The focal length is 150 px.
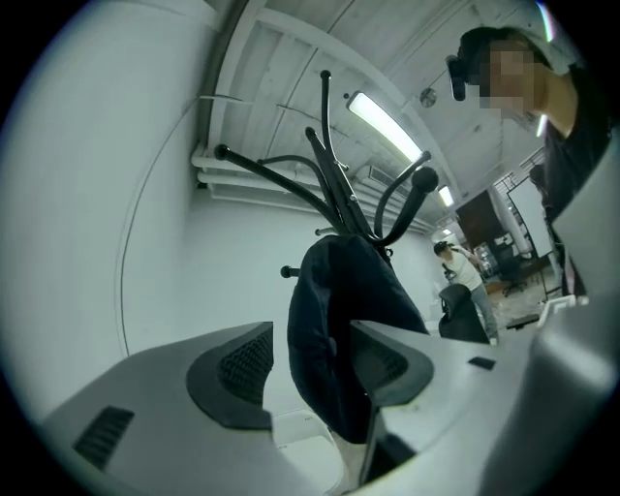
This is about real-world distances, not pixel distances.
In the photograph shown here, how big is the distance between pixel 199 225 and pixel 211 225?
0.119 metres

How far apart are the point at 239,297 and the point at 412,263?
3.295m

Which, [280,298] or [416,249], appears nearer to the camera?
[280,298]

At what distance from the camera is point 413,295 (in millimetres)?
2344

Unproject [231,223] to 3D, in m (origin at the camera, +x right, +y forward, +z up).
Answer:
(-0.795, 1.340, 0.251)

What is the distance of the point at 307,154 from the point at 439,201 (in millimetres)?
3446

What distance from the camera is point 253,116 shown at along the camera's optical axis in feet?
3.360

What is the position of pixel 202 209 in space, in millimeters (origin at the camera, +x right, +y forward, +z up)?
(-1078, 1244, 388)

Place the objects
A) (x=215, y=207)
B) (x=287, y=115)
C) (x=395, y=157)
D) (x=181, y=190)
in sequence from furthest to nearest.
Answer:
(x=395, y=157)
(x=215, y=207)
(x=287, y=115)
(x=181, y=190)

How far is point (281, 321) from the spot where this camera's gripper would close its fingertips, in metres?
1.247

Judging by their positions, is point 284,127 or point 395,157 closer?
point 284,127

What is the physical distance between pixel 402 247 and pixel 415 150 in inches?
82.21

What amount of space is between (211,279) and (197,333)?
436mm

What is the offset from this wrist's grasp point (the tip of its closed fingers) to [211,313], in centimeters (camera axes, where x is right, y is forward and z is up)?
(-76.7, 83.1, -44.4)

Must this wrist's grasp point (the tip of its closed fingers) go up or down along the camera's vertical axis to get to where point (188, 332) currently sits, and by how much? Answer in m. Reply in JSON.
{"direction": "down", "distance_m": 0.560}

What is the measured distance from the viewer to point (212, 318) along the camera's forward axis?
0.930 metres

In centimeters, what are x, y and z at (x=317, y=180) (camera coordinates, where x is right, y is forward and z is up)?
(6.7, 150.6, 73.9)

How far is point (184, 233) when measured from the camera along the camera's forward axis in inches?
41.61

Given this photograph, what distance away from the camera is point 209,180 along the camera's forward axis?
1120mm

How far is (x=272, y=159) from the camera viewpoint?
1.145 feet

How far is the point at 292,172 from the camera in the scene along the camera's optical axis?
1.346m

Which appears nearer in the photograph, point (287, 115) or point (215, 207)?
point (287, 115)

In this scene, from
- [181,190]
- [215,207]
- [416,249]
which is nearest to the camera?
[181,190]

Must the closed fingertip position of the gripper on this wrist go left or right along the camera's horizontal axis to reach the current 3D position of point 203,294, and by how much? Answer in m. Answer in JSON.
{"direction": "left", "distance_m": 0.844}

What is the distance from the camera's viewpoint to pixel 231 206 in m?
1.412

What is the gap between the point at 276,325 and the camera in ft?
3.754

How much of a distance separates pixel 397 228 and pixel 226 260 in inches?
52.48
